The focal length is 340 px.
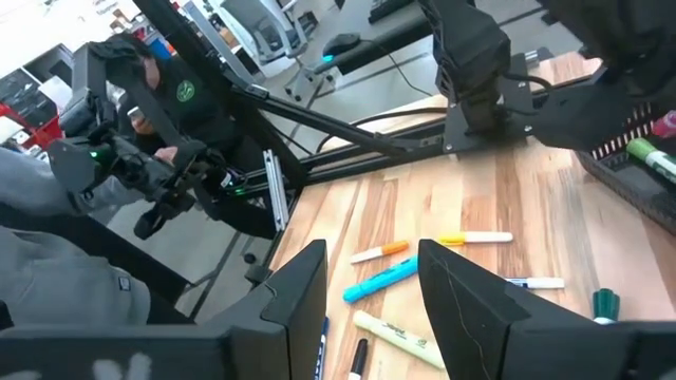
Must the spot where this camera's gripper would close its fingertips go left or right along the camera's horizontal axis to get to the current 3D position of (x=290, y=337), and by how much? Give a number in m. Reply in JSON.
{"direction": "left", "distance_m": 0.019}

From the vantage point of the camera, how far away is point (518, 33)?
87.26 inches

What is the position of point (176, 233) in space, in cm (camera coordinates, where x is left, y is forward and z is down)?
(136.4, 286.5, 35.4)

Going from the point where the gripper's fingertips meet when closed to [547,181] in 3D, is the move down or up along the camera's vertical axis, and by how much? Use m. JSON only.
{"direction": "up", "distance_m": 0.031}

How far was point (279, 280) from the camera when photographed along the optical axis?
0.251ft

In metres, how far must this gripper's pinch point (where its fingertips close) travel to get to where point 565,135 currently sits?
0.208

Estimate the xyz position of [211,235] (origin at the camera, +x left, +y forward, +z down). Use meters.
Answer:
(0.938, 2.513, 0.325)

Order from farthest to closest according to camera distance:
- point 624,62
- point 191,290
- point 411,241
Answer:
point 191,290, point 411,241, point 624,62

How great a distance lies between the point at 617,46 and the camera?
231 mm

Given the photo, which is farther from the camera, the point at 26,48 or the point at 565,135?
the point at 26,48

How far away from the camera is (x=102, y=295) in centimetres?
55.8

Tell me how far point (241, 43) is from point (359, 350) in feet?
12.514

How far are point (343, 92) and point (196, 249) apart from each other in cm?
175.5

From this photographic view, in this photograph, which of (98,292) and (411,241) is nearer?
(411,241)

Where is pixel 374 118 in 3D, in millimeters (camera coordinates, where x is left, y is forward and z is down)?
(-71, 692, -147)

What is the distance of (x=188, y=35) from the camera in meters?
0.505

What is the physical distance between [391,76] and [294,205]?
7.515 ft

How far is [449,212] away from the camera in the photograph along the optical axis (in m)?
0.456

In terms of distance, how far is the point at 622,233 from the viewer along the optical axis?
327mm

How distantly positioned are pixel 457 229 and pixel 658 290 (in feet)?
0.629

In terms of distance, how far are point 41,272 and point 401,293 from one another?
511 mm

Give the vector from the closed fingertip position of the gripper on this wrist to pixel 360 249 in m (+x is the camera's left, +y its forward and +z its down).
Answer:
(-0.020, 0.388, 0.065)

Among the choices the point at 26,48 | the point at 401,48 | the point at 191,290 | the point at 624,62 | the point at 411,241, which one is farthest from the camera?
the point at 26,48

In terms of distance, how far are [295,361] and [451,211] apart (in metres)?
0.422

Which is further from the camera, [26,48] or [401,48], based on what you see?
[26,48]

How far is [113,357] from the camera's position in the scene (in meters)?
0.036

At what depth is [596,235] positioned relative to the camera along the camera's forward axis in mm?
339
